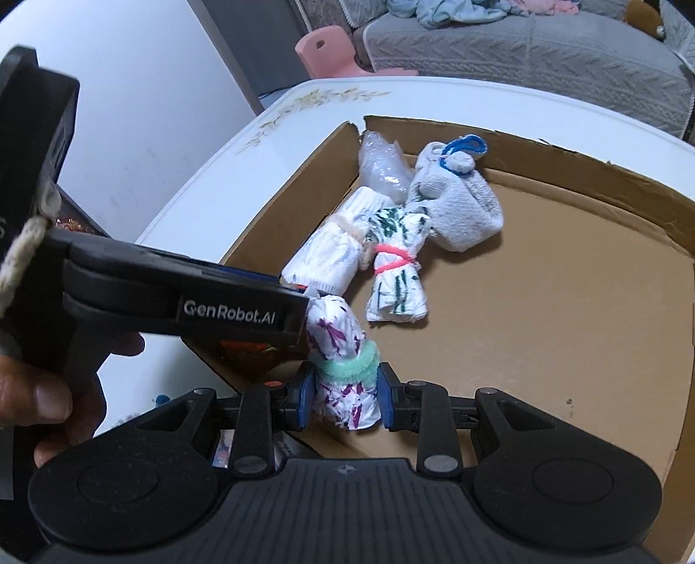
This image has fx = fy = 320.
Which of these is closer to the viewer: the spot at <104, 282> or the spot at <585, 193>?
the spot at <104, 282>

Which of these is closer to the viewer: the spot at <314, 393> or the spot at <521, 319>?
the spot at <314, 393>

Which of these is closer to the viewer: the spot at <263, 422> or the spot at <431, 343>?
the spot at <263, 422>

